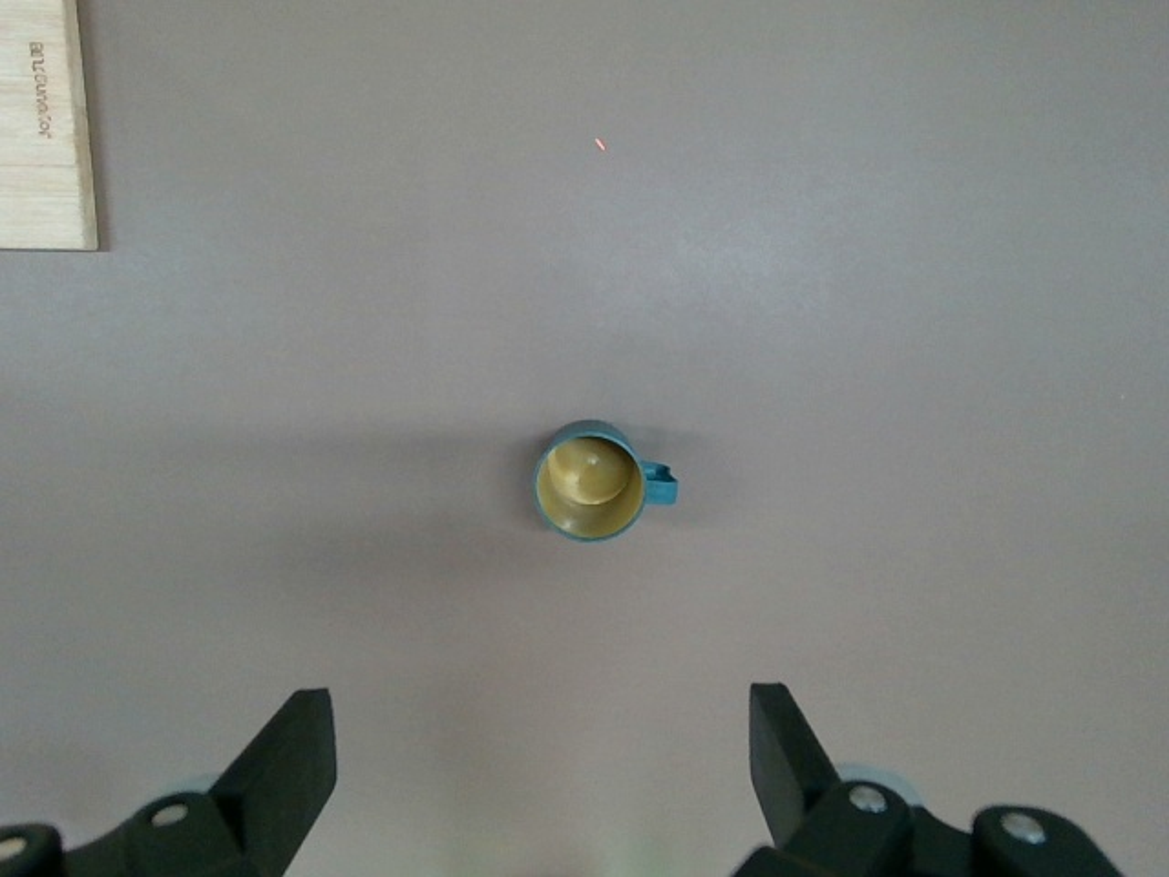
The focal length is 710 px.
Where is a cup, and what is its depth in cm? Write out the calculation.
Pixel: (594, 485)
Opposite edges: (564, 534), (630, 447)
Span in pixels = sqrt((630 - 564)^2 + (534 - 447)^2) = 109 px
True span ≈ 9.2 cm
Depth = focal length * true span / span in pixels = 710 * 9.2 / 109 = 59.9 cm
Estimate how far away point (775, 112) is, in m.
0.556
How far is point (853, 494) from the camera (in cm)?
60.4
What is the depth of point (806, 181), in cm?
56.4
